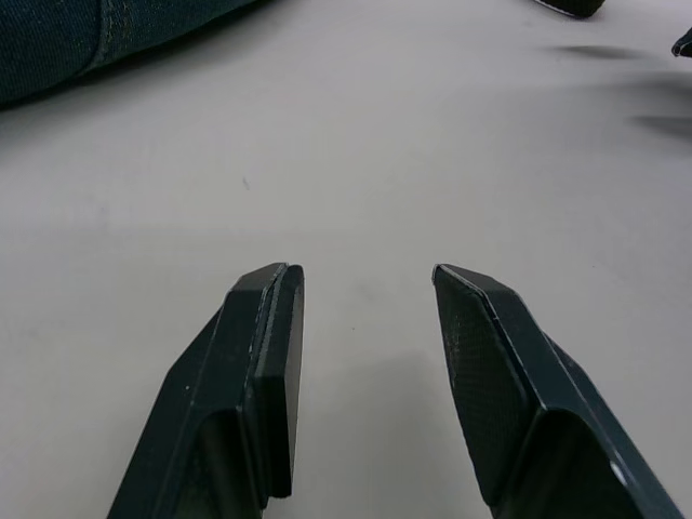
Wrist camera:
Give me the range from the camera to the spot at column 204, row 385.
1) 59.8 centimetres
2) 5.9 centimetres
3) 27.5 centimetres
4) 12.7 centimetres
2
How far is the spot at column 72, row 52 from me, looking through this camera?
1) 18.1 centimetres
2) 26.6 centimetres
1
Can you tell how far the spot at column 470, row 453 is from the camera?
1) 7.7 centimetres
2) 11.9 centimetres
1
